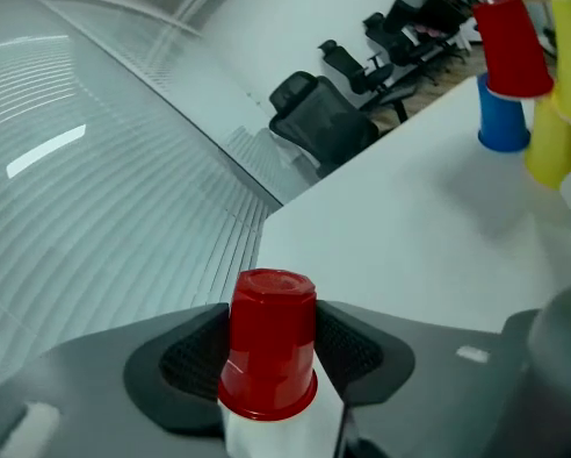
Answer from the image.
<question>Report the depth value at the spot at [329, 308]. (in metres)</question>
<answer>It's 0.087 metres away.</answer>
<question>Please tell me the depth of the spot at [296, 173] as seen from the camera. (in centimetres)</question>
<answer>Roughly 104.8 centimetres from the viewpoint.</answer>
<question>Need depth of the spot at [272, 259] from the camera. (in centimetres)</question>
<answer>Estimated at 31.7 centimetres.</answer>
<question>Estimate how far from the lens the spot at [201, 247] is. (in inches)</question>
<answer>Roughly 11.7 inches from the viewpoint.</answer>
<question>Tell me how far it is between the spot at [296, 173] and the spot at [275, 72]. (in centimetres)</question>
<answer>About 196.7 centimetres, straight-line.</answer>
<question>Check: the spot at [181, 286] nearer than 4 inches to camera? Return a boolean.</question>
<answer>false</answer>
